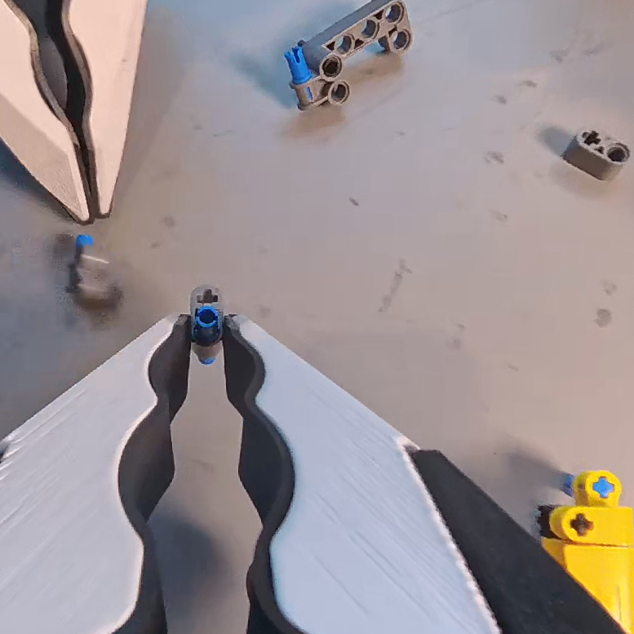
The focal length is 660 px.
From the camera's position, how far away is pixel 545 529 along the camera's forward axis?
0.514 ft

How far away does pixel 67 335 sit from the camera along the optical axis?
0.575 ft

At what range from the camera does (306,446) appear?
9.6cm

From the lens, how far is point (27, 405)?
0.167 metres

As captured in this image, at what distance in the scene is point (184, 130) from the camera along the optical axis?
203mm

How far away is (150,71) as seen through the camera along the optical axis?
0.210 meters

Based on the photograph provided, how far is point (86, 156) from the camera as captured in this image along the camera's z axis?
0.572 ft
